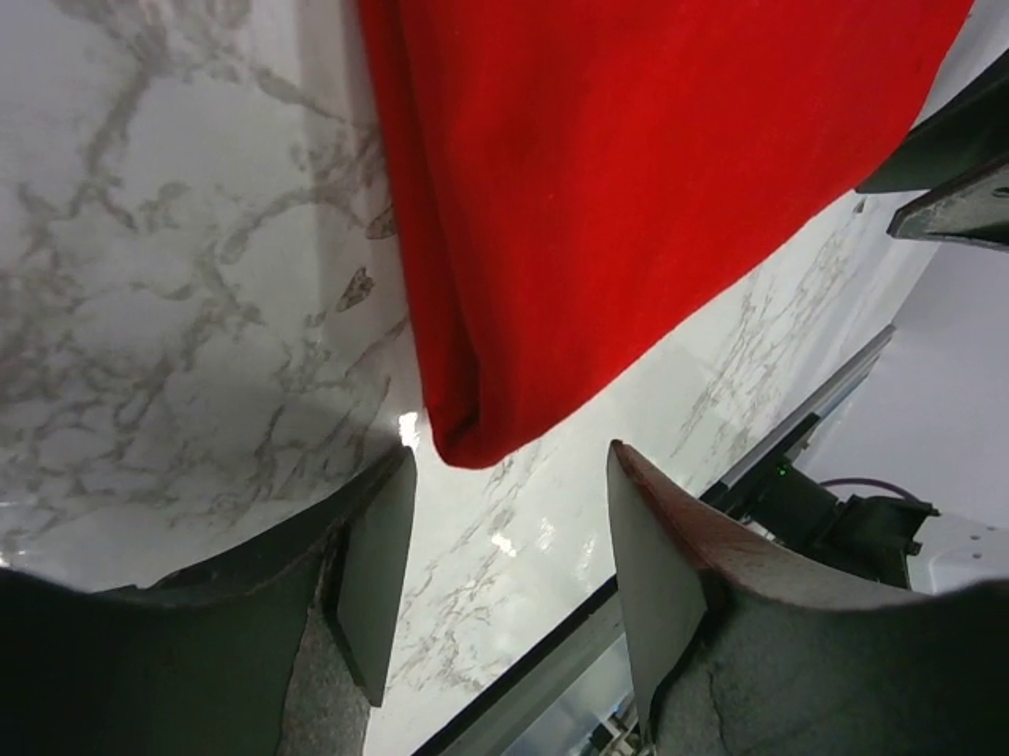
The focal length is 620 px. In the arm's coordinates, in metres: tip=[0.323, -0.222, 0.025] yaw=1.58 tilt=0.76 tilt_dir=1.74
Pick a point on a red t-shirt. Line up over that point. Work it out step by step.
Red t-shirt: pixel (631, 158)
Where the gripper would land: (458, 417)
Offset right in the picture ≈ 0.031 m
Offset up in the picture ≈ 0.066 m
Picture right, in the arm's axes = (cos(yaw), sin(yaw)) = (cos(1.58), sin(1.58)) = (-0.009, 1.000)
Picture up, in the arm's axes = (-sin(yaw), cos(yaw)) = (-1.000, -0.009)
Move = offset right · picture right + offset up · picture up = 0.031 · (-0.009, 1.000) + 0.066 · (-1.000, -0.009) = (-0.066, 0.030) m
Target = tip + move = (0.323, -0.222) + (-0.066, 0.030) = (0.257, -0.192) m
Distance to move = √((-0.066)² + 0.030²) = 0.072 m
Lined up already (within 0.02 m)? 0.072 ≥ 0.02, so no
